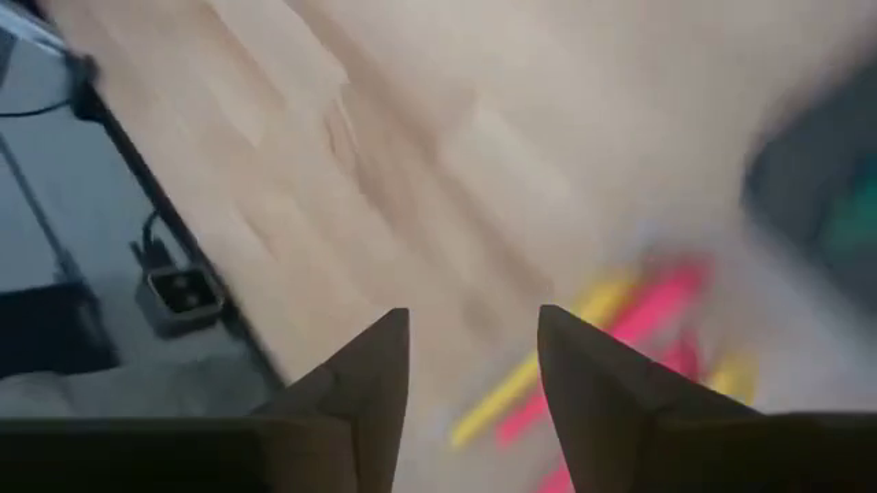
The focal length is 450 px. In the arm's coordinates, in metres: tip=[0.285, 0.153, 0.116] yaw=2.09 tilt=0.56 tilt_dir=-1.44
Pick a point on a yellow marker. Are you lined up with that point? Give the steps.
Yellow marker: pixel (598, 307)
Going straight down, the gripper lands at: (587, 250)
Offset right in the picture ≈ 0.008 m
Offset up in the picture ≈ -0.026 m
Picture right, in the arm's axes = (cos(yaw), sin(yaw)) = (cos(2.09), sin(2.09)) = (-0.496, 0.868)
Picture up, in the arm's axes = (-sin(yaw), cos(yaw)) = (-0.868, -0.496)
Move = offset right × picture right + offset up × picture up = 0.008 × (-0.496, 0.868) + (-0.026) × (-0.868, -0.496) = (0.019, 0.020) m
Target = tip + move = (0.285, 0.153) + (0.019, 0.020) = (0.304, 0.173) m
Distance to move = √(0.019² + 0.020²) = 0.028 m
Lined up (within 0.02 m)? 0.028 ≥ 0.02, so no
